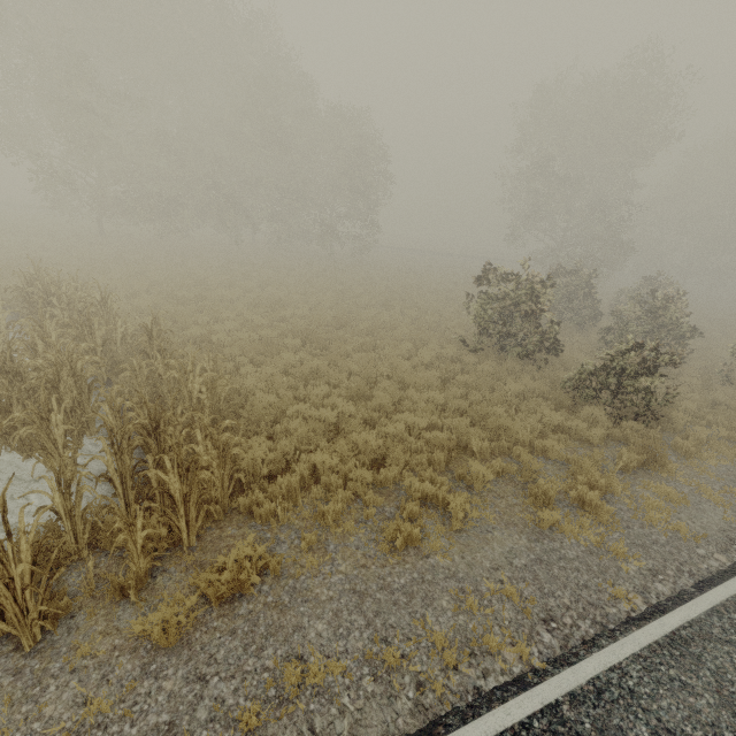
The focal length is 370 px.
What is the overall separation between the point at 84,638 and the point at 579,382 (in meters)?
12.0

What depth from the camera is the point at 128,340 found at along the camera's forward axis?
10.4m

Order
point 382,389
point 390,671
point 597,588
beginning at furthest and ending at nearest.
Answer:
point 382,389, point 597,588, point 390,671

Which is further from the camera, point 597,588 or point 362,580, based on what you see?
point 597,588

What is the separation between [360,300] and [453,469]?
13349 millimetres

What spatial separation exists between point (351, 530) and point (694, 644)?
15.1ft

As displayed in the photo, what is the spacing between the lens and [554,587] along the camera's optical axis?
5.34 m

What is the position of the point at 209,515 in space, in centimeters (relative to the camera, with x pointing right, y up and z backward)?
(-244, -228, -568)

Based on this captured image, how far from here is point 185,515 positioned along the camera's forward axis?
500 centimetres

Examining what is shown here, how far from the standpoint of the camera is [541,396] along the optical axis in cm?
1178

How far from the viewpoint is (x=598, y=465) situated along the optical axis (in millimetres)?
8133

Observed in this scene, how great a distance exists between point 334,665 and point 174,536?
2.74 metres

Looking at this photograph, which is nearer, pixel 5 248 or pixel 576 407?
pixel 576 407

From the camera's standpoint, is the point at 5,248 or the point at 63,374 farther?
the point at 5,248

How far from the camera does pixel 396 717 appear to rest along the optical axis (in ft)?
12.1

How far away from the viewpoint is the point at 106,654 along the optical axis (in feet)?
12.7

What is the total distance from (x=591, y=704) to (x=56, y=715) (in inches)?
208

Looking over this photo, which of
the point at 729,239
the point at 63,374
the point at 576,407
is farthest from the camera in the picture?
the point at 729,239

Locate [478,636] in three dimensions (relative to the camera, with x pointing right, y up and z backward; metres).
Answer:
(1.37, -3.33, -4.56)

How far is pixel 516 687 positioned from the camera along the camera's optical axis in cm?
402

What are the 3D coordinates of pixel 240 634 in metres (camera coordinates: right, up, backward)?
(-1.46, -3.06, -4.23)

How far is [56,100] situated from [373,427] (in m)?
24.7
